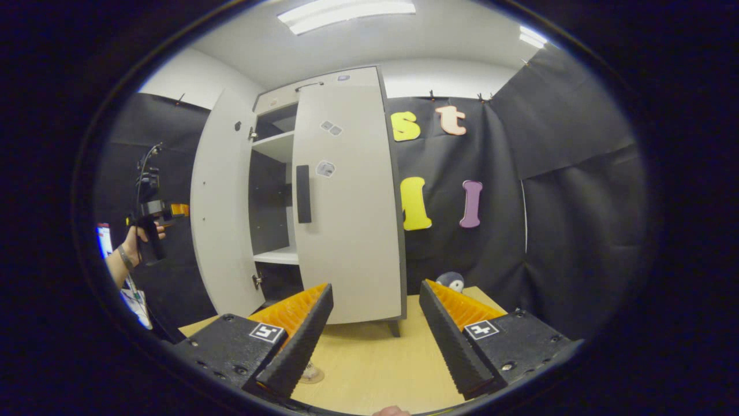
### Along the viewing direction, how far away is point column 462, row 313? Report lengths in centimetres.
8.7 cm

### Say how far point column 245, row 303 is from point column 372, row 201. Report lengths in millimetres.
586 mm

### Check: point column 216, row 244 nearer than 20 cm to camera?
No

